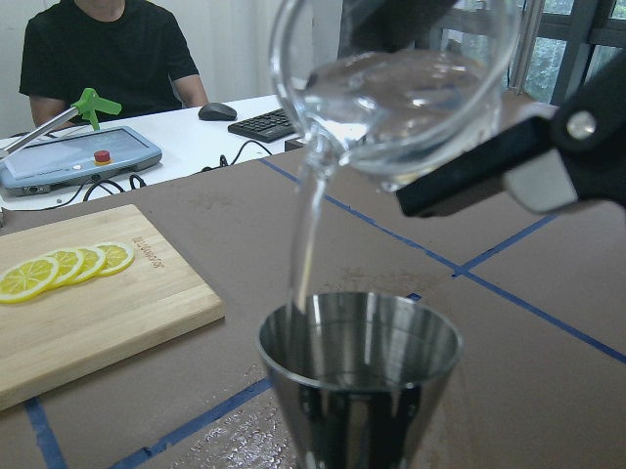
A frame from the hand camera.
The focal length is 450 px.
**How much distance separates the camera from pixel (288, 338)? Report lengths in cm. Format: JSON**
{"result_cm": 12.5}

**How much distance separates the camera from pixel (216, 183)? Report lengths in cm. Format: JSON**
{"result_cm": 66.7}

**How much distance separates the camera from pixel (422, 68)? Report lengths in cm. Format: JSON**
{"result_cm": 10.9}

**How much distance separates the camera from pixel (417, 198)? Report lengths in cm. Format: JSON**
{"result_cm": 11.6}

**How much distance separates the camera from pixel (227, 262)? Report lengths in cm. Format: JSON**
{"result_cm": 49.0}

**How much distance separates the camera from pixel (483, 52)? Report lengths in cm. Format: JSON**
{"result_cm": 10.5}

